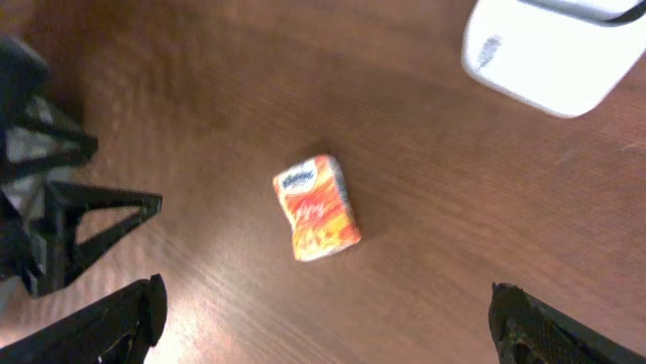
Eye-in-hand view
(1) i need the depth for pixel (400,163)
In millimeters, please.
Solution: 268 millimeters
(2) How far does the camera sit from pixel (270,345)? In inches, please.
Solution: 11.2 inches
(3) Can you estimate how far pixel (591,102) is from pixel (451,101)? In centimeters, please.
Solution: 8.8 centimeters
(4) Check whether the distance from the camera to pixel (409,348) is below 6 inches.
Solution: nope
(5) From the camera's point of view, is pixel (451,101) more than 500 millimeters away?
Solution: nope
